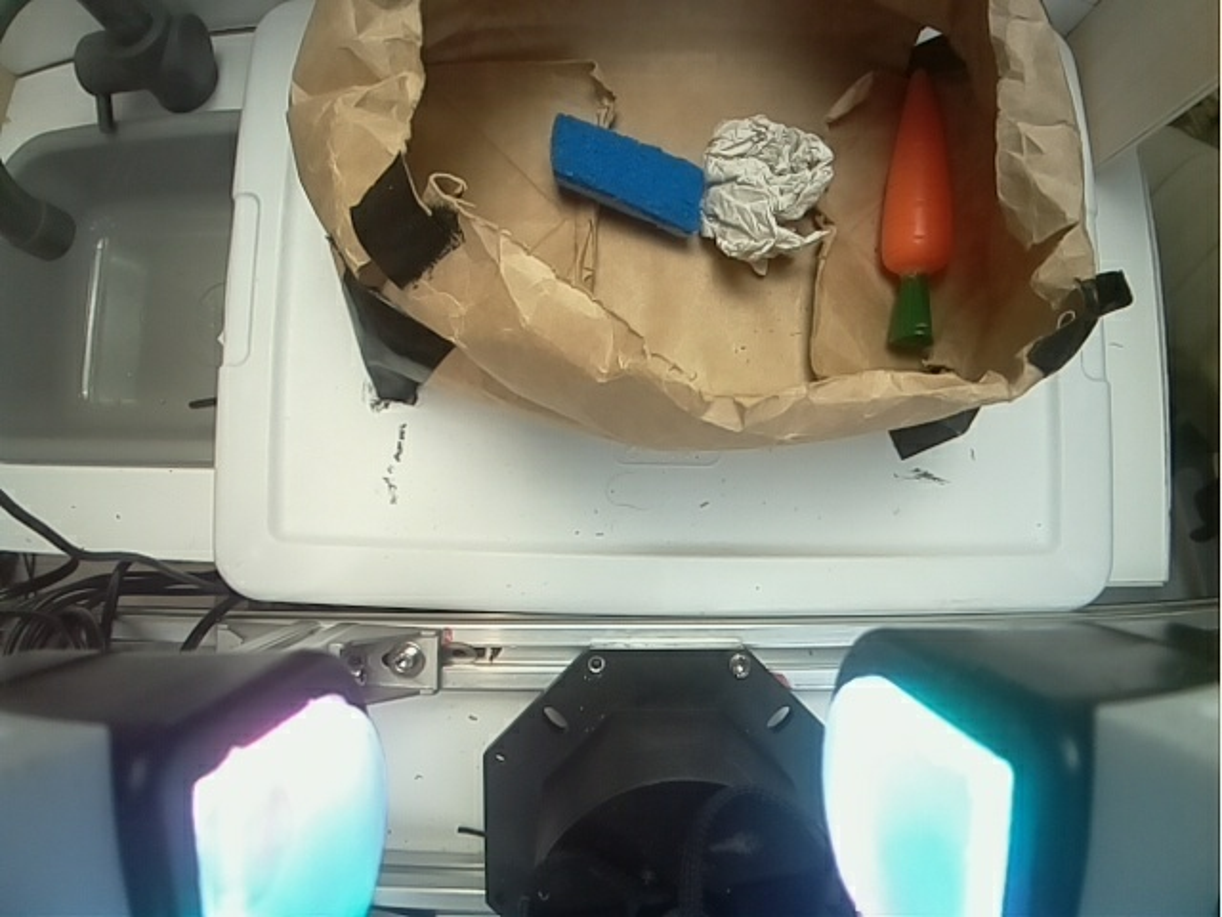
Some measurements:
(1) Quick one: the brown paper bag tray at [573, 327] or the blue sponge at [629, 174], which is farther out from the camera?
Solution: the blue sponge
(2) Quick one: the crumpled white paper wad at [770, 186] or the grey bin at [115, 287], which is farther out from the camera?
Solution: the grey bin
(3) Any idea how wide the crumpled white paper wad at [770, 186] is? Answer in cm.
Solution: approximately 4.5 cm
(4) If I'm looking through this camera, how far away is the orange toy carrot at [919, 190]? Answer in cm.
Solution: approximately 26.7 cm
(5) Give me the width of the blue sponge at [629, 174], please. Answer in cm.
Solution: approximately 3.0 cm
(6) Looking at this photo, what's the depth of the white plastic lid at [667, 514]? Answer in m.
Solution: approximately 0.281 m
